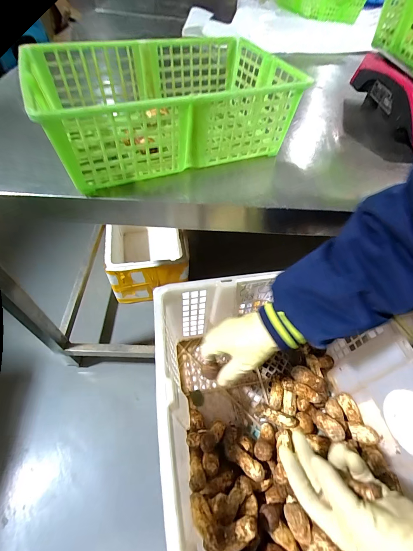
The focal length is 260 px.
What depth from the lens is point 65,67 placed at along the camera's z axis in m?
0.379

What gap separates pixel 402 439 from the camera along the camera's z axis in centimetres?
38.7

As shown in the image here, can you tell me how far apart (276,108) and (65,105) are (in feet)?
1.048

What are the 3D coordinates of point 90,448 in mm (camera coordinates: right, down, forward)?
(-346, 515, 784)

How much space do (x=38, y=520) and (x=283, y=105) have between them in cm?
109.3

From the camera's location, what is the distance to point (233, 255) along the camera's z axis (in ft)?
2.249

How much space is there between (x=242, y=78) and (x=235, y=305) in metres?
0.396

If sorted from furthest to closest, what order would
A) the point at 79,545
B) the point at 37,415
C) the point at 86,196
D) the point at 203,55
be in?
the point at 37,415, the point at 79,545, the point at 203,55, the point at 86,196

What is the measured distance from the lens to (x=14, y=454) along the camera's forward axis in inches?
30.98

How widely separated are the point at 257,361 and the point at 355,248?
0.619ft

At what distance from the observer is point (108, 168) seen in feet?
1.063

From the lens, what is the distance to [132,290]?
40.13 inches

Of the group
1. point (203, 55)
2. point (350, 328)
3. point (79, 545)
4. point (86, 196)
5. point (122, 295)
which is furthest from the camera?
point (122, 295)

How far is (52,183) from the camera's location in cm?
35.4

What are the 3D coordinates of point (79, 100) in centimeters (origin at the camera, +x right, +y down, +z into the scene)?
(-19.8, -27.2, 41.1)

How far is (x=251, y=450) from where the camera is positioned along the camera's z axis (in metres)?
0.398

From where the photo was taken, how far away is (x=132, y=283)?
3.162 feet

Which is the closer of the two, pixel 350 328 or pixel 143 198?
pixel 350 328

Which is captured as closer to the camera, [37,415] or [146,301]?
[37,415]

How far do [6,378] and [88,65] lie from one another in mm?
949

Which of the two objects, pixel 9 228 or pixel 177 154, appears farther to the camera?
pixel 9 228

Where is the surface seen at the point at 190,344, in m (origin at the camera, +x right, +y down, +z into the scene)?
(-0.032, 0.140, 0.531)

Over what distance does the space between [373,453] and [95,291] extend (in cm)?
94.1
